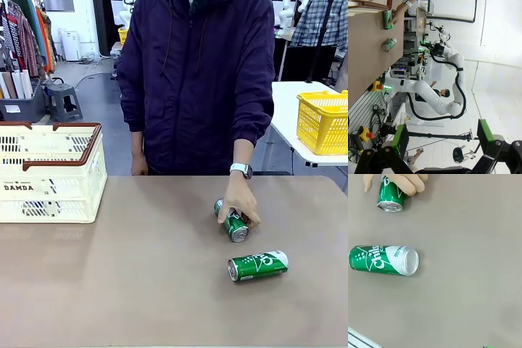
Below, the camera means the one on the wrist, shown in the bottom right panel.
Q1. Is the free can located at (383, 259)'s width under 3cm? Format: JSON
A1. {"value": false}

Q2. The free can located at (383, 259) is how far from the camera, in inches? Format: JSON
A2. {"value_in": 14.2}

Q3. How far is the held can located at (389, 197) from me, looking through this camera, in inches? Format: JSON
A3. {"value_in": 14.2}

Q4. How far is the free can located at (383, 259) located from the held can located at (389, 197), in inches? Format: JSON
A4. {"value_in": 4.6}

